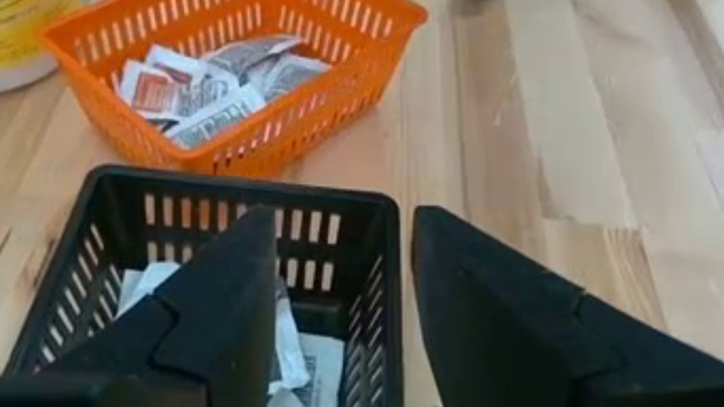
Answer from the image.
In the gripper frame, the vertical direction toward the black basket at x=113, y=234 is down.
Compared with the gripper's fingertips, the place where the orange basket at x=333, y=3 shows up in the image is higher.
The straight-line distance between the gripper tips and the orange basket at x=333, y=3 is 11in.
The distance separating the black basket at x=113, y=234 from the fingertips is 7in.
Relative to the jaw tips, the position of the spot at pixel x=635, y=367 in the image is lower.
